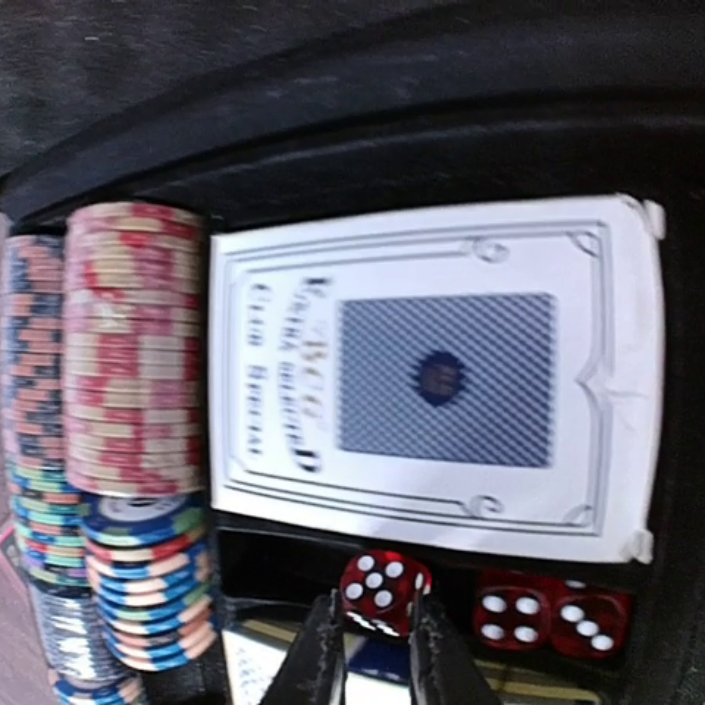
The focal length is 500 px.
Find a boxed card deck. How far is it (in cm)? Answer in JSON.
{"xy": [442, 375], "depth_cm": 8.4}
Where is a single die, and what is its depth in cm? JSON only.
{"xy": [384, 582], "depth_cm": 9.4}
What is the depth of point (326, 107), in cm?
8.6
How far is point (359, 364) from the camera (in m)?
0.09
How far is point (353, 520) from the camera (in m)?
0.09
